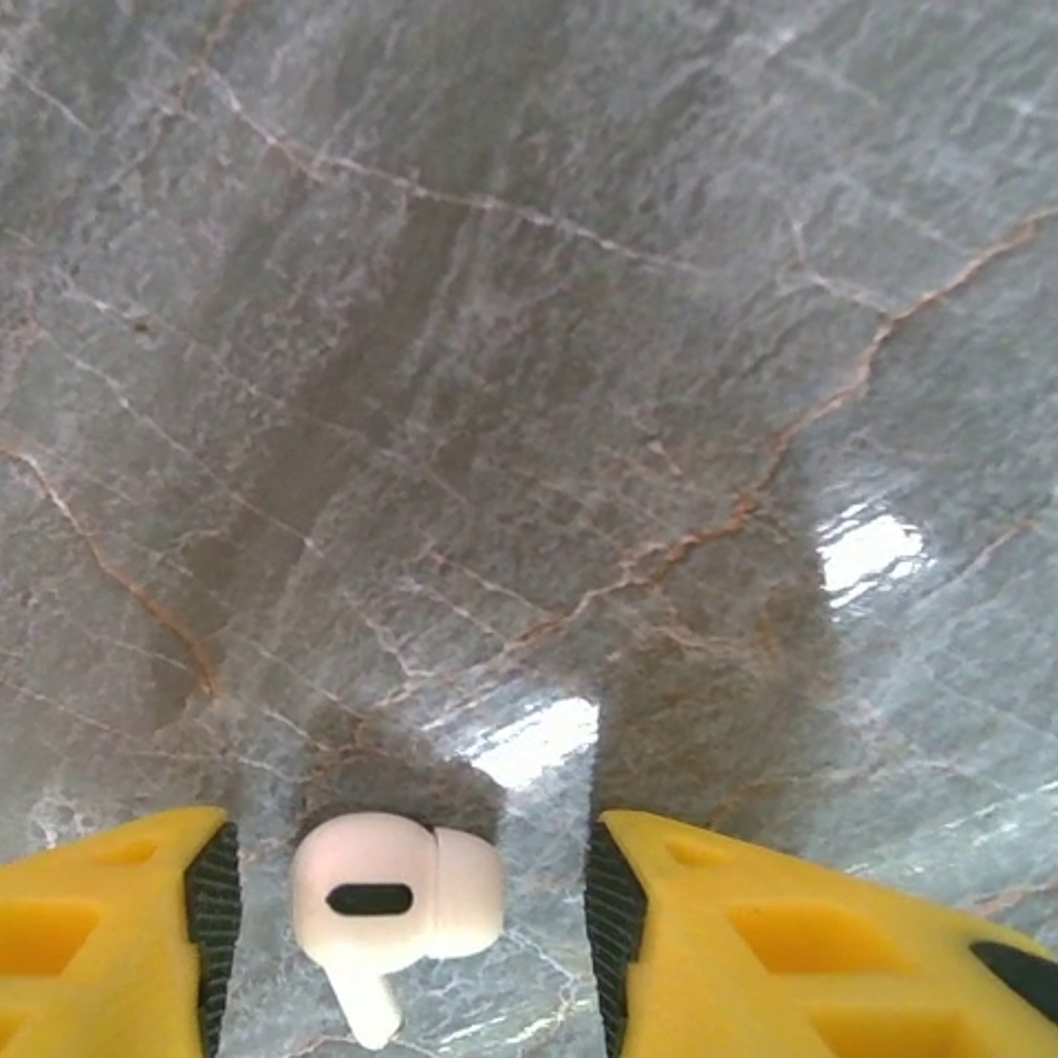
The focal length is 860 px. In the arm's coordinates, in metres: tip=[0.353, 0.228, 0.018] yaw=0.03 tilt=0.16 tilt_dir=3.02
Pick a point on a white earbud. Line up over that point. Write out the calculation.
White earbud: at (386, 889)
Going straight down, the gripper lands at: (413, 845)
Gap right in the picture: about -0.001 m
Gap up in the picture: about 0.005 m, after correcting for the viewing angle (in raw pixels, the point is below the landing spot)
Picture right, in the arm's axes = (cos(yaw), sin(yaw)) = (cos(0.03), sin(0.03)) = (1.000, 0.030)
Picture up, in the arm's axes = (-sin(yaw), cos(yaw)) = (-0.030, 1.000)
Move = gap right * picture right + gap up * picture up = -0.001 * (1.000, 0.030) + 0.005 * (-0.030, 1.000) = (-0.001, 0.005) m
Target = tip + move = (0.353, 0.228) + (-0.001, 0.005) = (0.352, 0.233) m
Length of the move = sqrt((-0.001)^2 + 0.005^2) = 0.005 m
Lined up before moving (within 0.02 m)? 0.005 < 0.02, so yes
